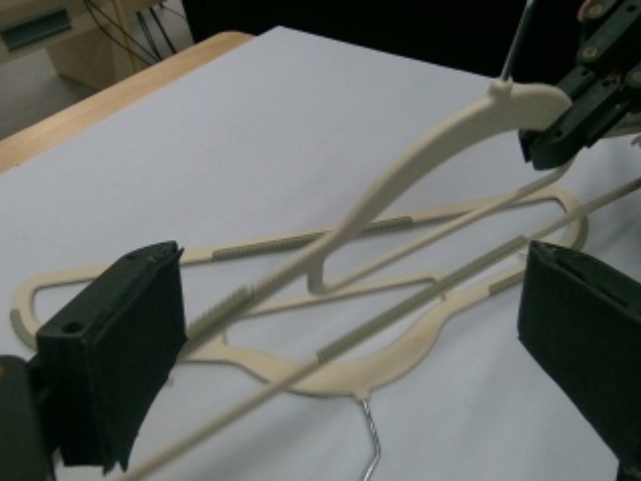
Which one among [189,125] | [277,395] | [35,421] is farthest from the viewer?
[189,125]

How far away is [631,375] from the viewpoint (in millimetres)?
68

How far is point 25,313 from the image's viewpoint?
27.3 centimetres

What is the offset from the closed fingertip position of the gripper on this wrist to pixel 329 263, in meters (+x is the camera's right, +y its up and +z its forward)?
(0.000, -0.009, 0.194)

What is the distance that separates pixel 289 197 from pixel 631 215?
0.265 meters

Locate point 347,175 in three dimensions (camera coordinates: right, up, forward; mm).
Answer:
(23, 56, 376)

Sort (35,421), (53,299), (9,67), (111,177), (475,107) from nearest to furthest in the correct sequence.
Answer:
(35,421) → (475,107) → (53,299) → (111,177) → (9,67)

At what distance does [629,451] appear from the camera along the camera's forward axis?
6.9 centimetres

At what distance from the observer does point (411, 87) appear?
48.5cm

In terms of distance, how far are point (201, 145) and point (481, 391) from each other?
1.036 feet

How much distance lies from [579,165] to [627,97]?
21.9cm

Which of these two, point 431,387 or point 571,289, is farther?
point 431,387

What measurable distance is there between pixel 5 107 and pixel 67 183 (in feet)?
5.611

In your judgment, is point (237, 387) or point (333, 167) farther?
point (333, 167)

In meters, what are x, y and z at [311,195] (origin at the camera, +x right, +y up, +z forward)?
(-0.008, 0.037, 0.358)

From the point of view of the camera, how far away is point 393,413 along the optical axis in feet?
0.767

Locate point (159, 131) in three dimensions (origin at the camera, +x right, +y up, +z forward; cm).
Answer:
(-16.2, 10.9, 43.0)

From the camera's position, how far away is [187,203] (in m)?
0.353

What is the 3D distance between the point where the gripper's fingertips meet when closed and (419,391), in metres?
0.157

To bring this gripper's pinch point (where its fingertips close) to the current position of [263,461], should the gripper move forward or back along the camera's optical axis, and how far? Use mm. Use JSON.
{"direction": "forward", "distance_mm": 103}

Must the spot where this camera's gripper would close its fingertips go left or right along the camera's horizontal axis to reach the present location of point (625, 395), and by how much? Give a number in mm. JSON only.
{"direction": "right", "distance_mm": 42}

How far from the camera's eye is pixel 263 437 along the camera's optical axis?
0.225 m

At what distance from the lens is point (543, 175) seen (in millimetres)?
372

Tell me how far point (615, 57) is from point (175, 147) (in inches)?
13.53

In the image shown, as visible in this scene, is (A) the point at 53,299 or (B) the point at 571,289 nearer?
(B) the point at 571,289

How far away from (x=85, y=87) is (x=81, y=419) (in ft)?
6.728

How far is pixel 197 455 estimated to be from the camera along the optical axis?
8.60 inches
